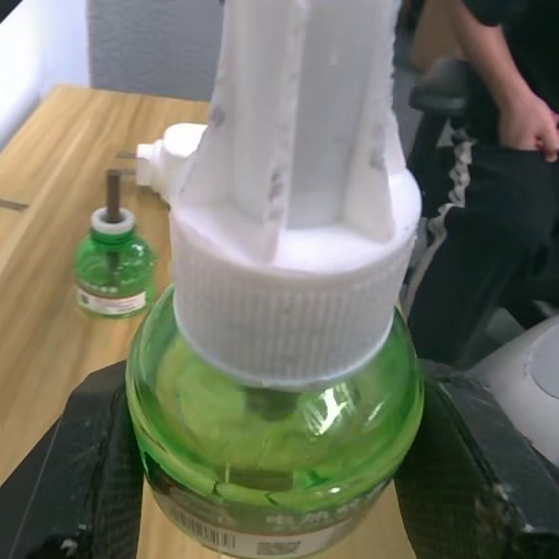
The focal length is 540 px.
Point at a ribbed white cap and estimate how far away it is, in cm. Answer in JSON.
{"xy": [295, 207], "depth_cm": 5.5}
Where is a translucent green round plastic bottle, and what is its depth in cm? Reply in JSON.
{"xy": [268, 475], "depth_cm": 6.6}
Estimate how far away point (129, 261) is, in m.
0.272
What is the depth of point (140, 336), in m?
0.074
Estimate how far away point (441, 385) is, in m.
0.076
